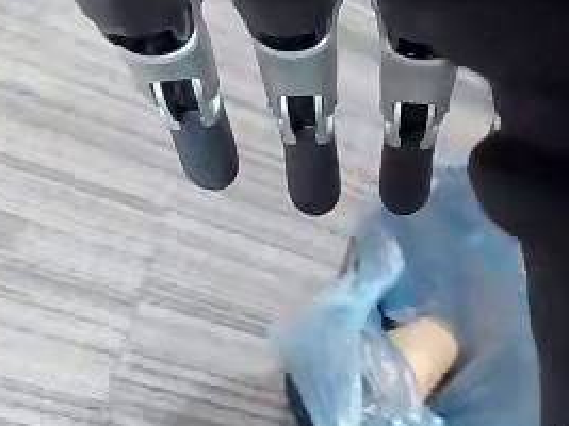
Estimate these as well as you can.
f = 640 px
Operator: i need the depth for the spot at (469, 235)
(in centimetres) Tell me briefly.
Robot: About 48.7 cm from the camera.
Operator: camera to the spot at (305, 99) distance pls
(in centimetres) Tell me briefly.
Robot: Maybe 14.5 cm.
Operator: What's the z-distance of the spot at (109, 152) from the camera? (in centimetres) Tell me briefly.
Robot: Depth: 67.4 cm.
Operator: Is it the case that the spot at (7, 41) is closer to the camera than the spot at (467, 30)?
Robot: no
Operator: From the spot at (512, 167), how far is the spot at (124, 214)? (in centimetres) Tell me briefly.
Robot: About 61.2 cm.
Operator: Can you tell if the spot at (124, 214) is closer to the camera than the spot at (512, 167)?
Robot: no
